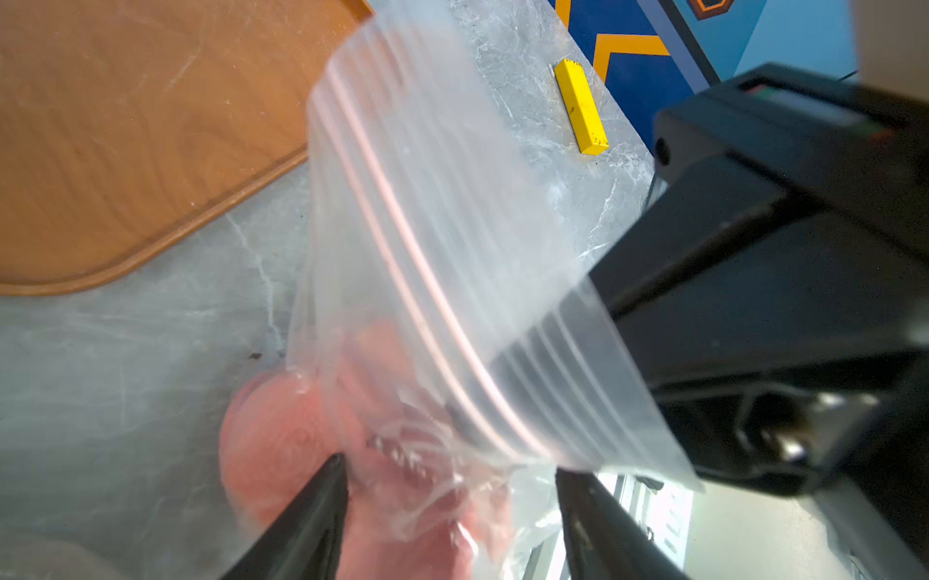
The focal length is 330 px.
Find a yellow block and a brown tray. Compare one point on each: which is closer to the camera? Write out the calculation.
Yellow block: pixel (569, 73), depth ≈ 32.4 cm
Brown tray: pixel (153, 117), depth ≈ 14.0 cm
Compare the depths: 14.0 < 32.4
Answer: brown tray
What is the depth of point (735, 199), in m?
0.060
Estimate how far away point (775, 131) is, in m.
0.065
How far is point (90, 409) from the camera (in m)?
0.113
